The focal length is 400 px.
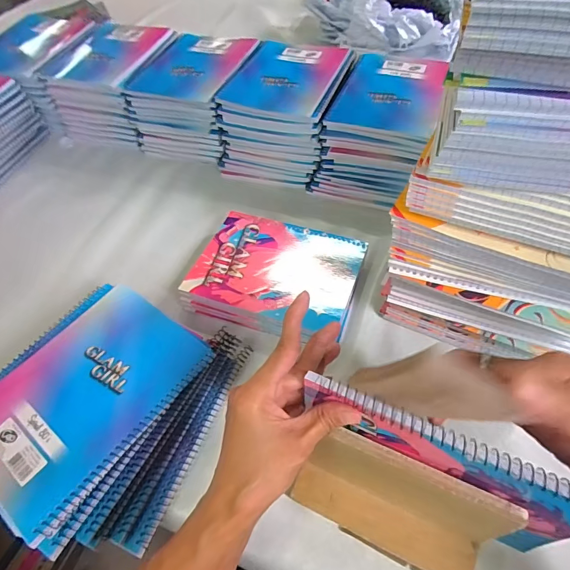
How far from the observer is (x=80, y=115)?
721mm

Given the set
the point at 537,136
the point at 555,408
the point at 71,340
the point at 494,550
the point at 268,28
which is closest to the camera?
the point at 555,408

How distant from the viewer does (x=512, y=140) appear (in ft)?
0.795

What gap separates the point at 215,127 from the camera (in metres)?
0.609

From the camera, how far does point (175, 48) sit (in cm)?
68.5

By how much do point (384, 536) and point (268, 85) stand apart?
0.591 m

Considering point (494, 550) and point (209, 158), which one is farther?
point (209, 158)

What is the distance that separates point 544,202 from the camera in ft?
0.902

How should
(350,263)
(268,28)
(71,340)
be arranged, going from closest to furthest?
1. (71,340)
2. (350,263)
3. (268,28)

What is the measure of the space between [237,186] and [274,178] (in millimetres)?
61

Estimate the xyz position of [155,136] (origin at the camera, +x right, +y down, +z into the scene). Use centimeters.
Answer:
(-22.3, -25.5, 67.7)

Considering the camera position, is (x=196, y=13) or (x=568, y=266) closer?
(x=568, y=266)

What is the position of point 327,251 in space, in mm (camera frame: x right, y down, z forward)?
(54, -43, 502)

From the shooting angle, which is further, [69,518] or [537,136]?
[69,518]

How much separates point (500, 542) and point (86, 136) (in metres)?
0.856

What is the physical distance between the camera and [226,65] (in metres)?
0.635

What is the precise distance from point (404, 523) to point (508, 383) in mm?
218

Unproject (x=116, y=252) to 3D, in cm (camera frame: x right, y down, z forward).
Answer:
(-24.3, -4.7, 57.1)

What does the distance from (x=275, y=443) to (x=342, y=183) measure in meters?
0.427

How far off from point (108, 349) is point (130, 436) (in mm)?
92

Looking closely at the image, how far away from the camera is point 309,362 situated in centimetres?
29.9

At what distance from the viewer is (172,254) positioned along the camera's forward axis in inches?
22.45

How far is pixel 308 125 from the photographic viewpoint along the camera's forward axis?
1.806 ft
